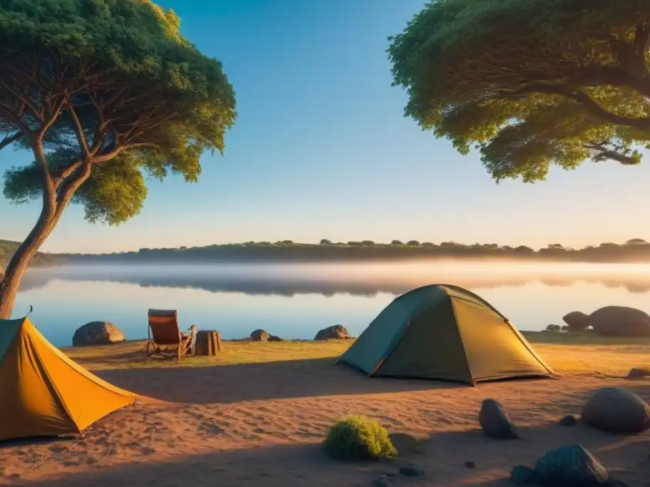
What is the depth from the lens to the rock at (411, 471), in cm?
528.9
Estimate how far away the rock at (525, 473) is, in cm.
506.2
